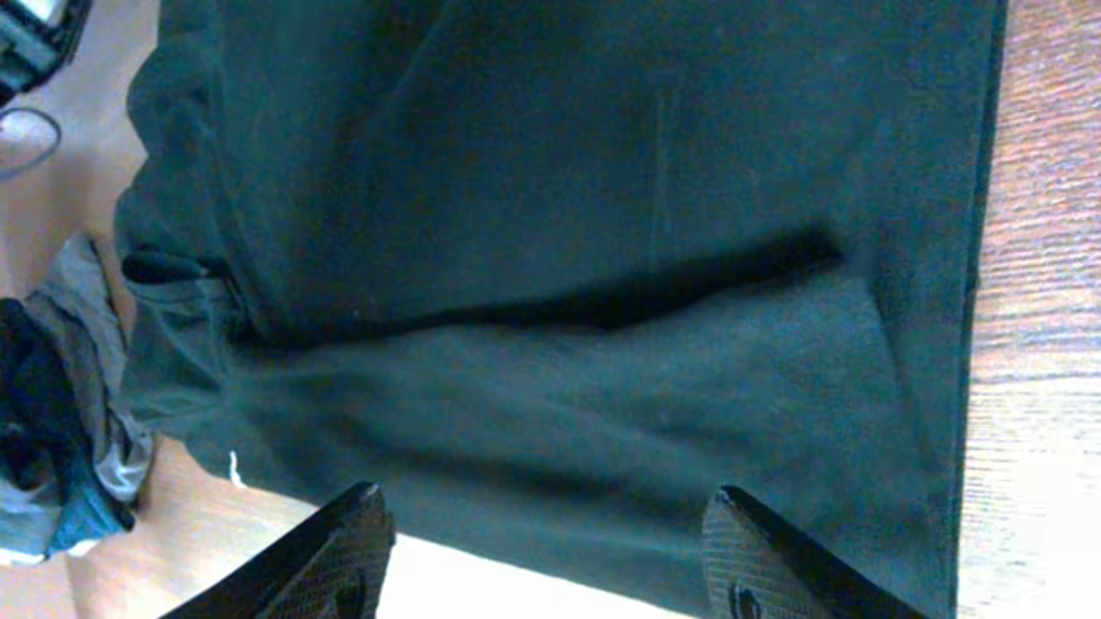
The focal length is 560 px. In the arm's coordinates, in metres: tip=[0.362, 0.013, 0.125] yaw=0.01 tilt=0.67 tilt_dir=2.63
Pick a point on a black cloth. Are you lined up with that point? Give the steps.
Black cloth: pixel (547, 243)
Spot straight below the gripper: (751, 373)
Offset right in the image ≈ -0.092 m
Offset up in the image ≈ 0.047 m
Image right, in the arm's axes = (cos(yaw), sin(yaw)) = (cos(0.01), sin(0.01)) = (1.000, 0.010)
Image up, in the arm's axes = (-sin(yaw), cos(yaw)) = (-0.010, 1.000)
Move = offset right * image right + offset up * image up = -0.092 * (1.000, 0.010) + 0.047 * (-0.010, 1.000) = (-0.092, 0.046) m
Target = tip + move = (0.362, 0.013) + (-0.092, 0.046) = (0.270, 0.059) m
Distance to move = sqrt((-0.092)^2 + 0.046^2) = 0.103 m
Lined up (within 0.02 m)? 0.103 >= 0.02, so no
